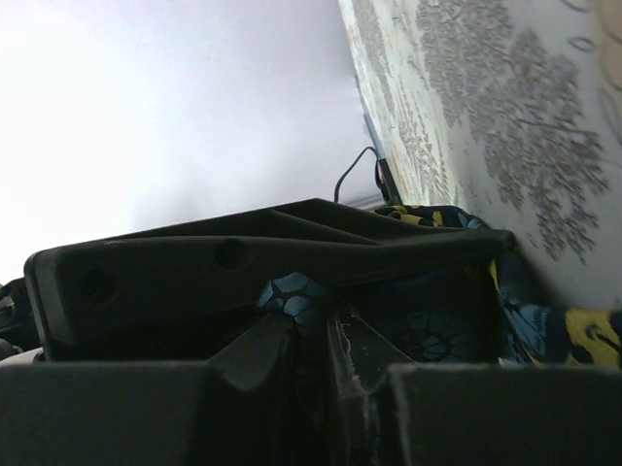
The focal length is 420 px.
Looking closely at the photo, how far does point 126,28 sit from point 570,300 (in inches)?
27.38

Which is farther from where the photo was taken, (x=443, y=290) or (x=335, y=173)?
(x=335, y=173)

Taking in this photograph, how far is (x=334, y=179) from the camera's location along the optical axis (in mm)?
865

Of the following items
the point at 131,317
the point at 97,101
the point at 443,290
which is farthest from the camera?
the point at 97,101

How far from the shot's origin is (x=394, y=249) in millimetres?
120

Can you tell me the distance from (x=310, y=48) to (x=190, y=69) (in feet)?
0.634

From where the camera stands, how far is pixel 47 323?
4.04 inches

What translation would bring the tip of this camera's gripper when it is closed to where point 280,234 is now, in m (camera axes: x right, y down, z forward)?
(-0.012, -0.019, 0.000)

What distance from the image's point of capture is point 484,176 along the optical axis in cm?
13.6

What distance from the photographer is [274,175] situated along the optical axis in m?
0.845

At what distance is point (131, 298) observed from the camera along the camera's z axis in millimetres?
103

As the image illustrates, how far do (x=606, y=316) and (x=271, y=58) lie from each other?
0.673 m

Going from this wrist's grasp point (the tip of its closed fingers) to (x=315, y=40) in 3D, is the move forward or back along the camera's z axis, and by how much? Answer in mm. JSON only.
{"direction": "forward", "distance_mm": 507}

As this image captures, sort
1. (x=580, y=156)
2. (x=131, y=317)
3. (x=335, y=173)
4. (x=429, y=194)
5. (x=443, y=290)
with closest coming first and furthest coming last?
(x=580, y=156) → (x=131, y=317) → (x=443, y=290) → (x=429, y=194) → (x=335, y=173)

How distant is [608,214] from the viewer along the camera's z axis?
0.070 m

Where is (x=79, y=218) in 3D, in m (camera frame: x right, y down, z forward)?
(-0.481, -0.029, 0.875)

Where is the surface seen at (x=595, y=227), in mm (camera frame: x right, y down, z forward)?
(52, -1, 76)

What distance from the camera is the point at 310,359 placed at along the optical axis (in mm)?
113

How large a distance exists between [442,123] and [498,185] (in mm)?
57

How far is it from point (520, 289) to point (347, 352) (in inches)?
2.32

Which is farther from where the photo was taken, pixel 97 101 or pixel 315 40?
pixel 97 101

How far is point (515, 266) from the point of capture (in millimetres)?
118

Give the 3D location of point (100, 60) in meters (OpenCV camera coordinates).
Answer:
(-0.324, -0.266, 0.650)

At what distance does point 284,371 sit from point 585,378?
5.9 centimetres

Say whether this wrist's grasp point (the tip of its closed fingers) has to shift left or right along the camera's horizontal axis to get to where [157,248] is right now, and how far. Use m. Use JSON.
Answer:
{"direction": "left", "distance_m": 0.040}

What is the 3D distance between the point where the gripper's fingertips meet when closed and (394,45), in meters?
0.154

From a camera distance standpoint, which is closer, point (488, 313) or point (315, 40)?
point (488, 313)
